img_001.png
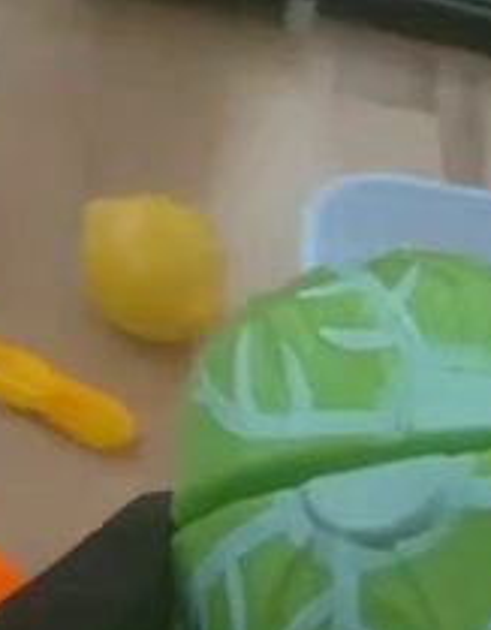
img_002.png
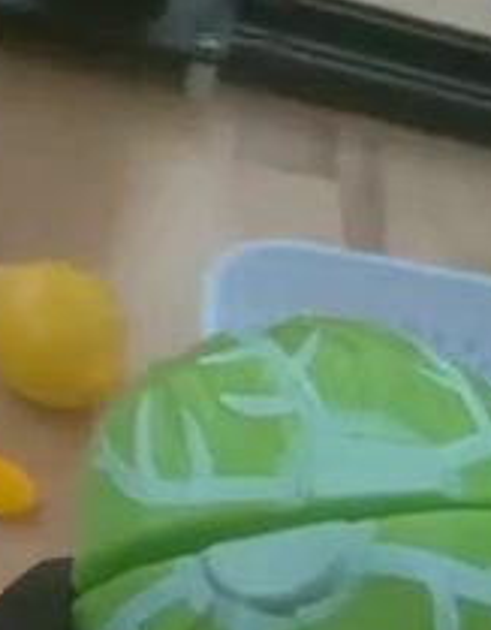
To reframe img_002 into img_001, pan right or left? left
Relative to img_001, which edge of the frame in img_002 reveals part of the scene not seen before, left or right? right
